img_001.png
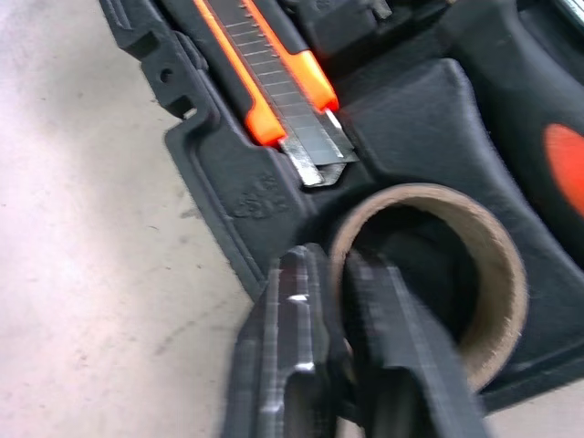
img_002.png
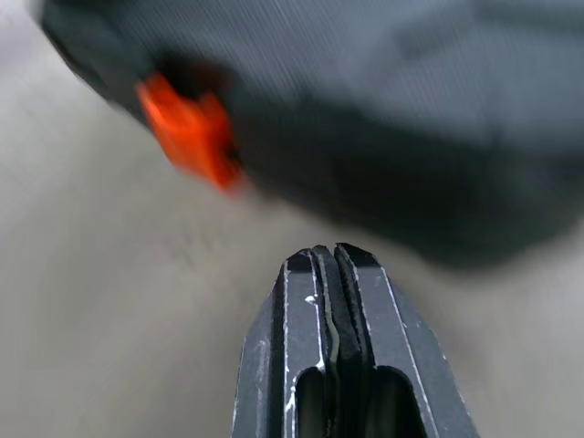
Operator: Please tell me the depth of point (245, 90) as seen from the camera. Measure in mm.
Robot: 94 millimetres
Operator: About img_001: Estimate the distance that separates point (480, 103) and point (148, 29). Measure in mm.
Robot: 105 millimetres
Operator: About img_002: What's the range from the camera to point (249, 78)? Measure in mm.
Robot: 92 millimetres
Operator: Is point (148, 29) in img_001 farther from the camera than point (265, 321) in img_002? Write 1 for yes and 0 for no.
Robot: 1
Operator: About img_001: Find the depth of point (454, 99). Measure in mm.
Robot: 99 millimetres
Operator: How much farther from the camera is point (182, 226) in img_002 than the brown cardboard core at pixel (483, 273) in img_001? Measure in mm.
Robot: 74 millimetres
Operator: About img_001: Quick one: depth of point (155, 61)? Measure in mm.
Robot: 114 millimetres
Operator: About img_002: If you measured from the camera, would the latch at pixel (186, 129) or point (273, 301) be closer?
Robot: point (273, 301)
